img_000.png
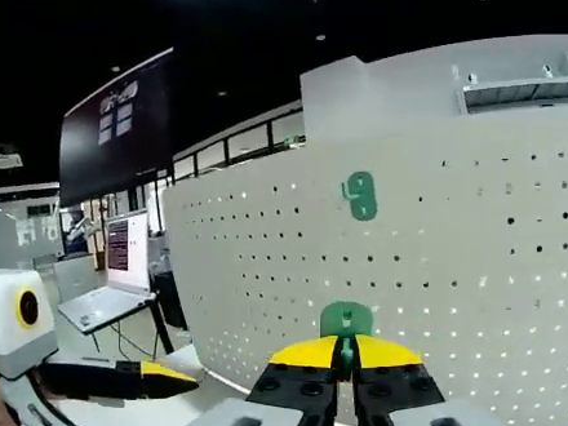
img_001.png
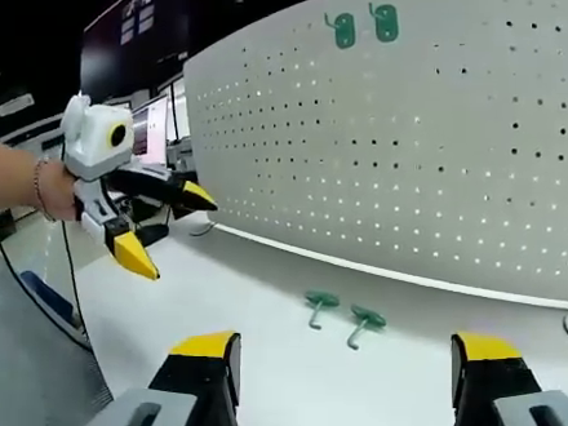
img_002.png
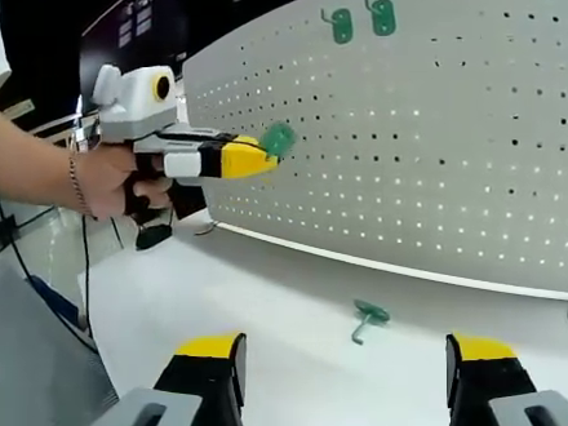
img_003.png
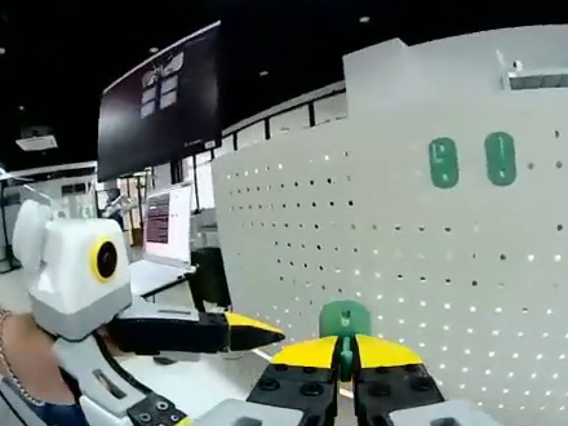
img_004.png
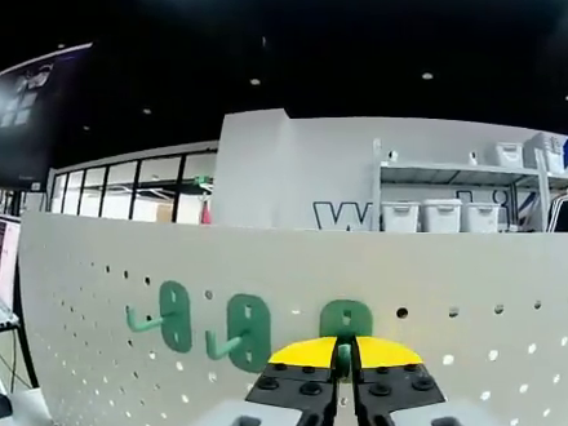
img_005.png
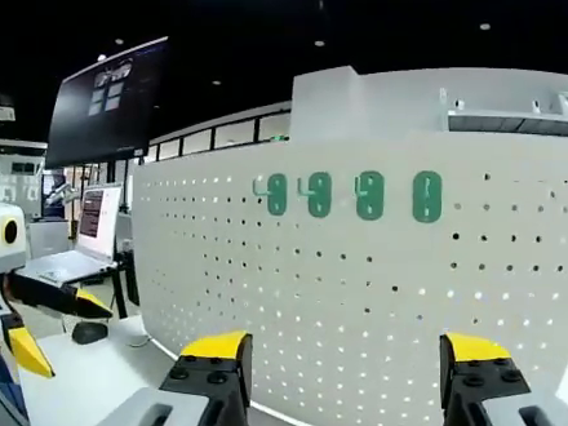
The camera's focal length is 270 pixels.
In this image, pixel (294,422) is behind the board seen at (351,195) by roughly 5.4 cm.
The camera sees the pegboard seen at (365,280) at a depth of 24.4 cm.
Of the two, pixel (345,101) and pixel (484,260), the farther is pixel (345,101).
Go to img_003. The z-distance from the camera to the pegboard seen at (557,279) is 13.5 cm.
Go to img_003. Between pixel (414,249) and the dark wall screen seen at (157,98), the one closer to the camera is pixel (414,249).
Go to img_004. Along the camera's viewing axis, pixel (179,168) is 385.5 cm out.
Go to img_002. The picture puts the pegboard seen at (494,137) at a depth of 19.6 cm.
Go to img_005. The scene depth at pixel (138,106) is 64.2 cm.
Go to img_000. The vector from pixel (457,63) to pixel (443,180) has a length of 276.3 cm.
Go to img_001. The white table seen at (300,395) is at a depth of 20.3 cm.
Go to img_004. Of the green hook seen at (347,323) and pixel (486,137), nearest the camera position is the green hook seen at (347,323).
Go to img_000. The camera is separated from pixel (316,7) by 203.4 cm.
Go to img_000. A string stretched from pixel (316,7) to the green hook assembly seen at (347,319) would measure 276.4 cm.
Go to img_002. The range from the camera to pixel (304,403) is 19.3 cm.
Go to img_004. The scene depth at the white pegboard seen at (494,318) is 9.8 cm.
